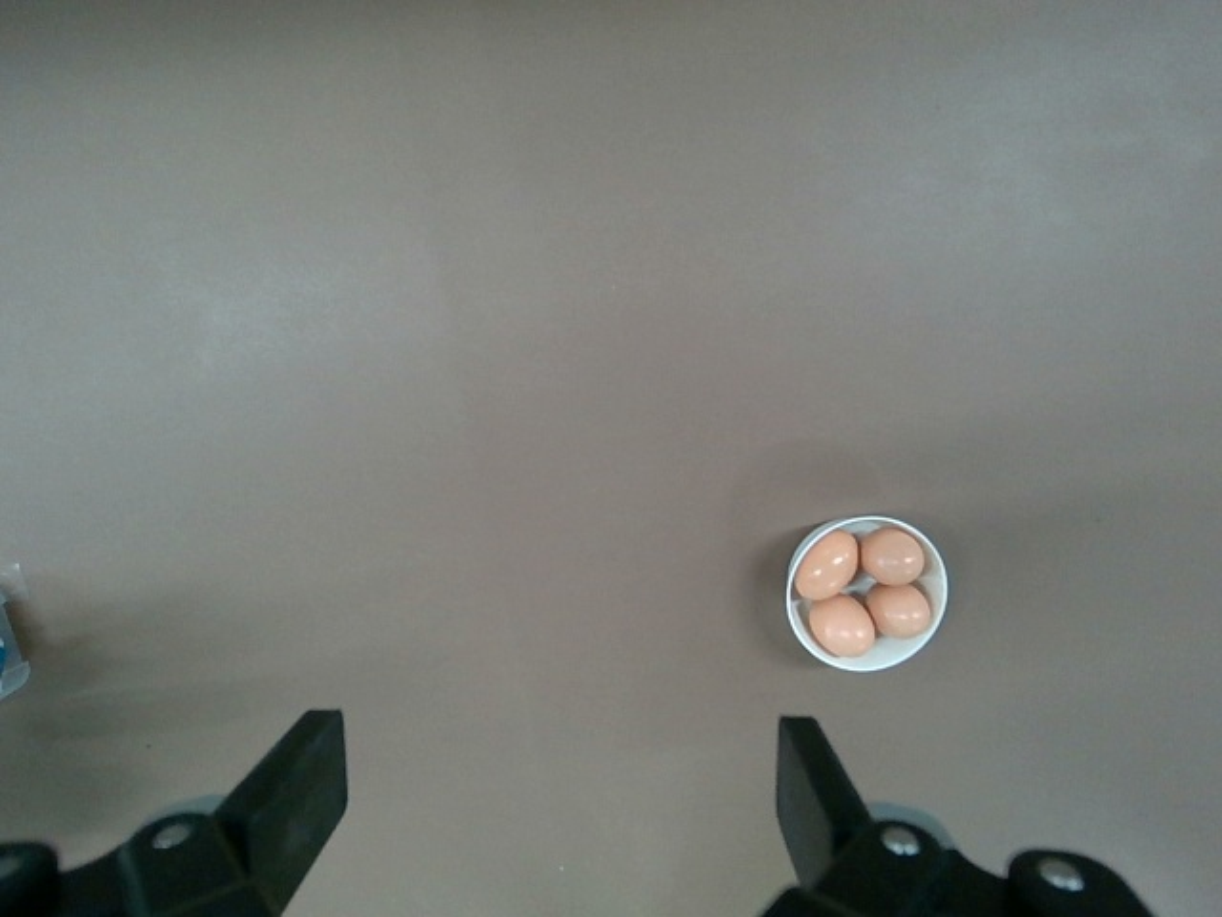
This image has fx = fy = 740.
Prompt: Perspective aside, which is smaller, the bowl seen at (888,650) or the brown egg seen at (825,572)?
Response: the brown egg

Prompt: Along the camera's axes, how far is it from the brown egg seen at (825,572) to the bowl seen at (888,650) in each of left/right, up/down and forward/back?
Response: right by 2.1 inches; down by 2.4 inches; forward by 0.6 inches

